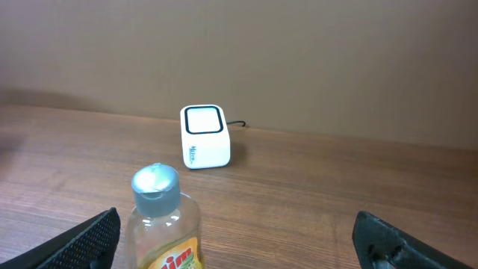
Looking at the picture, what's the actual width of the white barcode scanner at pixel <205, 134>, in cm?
9.0 cm
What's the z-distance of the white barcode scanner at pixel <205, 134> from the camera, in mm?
464 mm
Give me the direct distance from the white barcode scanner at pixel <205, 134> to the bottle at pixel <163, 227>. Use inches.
11.9 in
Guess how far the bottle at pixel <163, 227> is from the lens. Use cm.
16.9 cm
